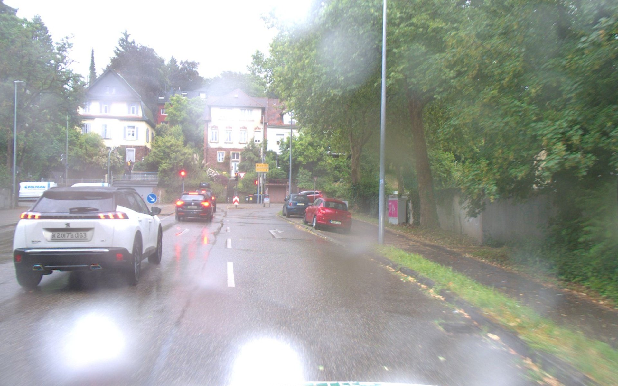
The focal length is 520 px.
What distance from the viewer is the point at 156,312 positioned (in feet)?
24.3

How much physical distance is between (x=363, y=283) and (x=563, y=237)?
27.7 feet

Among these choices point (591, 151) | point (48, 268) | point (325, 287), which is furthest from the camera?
point (591, 151)

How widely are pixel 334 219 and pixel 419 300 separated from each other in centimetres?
1584

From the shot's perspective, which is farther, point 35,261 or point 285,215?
point 285,215

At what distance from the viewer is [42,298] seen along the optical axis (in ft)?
23.6

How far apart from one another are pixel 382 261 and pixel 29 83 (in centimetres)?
3814

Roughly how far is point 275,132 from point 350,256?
65.5m

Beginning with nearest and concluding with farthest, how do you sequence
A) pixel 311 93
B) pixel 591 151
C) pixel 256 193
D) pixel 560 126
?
1. pixel 560 126
2. pixel 591 151
3. pixel 311 93
4. pixel 256 193

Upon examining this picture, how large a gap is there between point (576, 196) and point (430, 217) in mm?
10339

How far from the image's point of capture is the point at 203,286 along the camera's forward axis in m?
8.30

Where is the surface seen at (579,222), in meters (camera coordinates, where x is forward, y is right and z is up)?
(14.88, 7.61, -0.88)

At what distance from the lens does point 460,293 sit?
812cm

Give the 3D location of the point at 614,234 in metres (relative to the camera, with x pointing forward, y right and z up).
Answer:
(12.21, 7.07, -0.99)

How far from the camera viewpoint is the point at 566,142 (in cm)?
1261

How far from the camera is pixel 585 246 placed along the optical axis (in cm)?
1427

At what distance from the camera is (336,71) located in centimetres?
2063

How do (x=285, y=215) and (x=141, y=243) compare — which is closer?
(x=141, y=243)

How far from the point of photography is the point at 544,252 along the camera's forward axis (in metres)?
14.7

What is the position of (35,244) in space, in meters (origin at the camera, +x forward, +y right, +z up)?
(7.33, -3.93, -0.74)

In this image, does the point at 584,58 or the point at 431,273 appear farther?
the point at 584,58

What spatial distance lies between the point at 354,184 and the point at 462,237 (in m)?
17.2

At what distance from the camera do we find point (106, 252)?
7495 mm
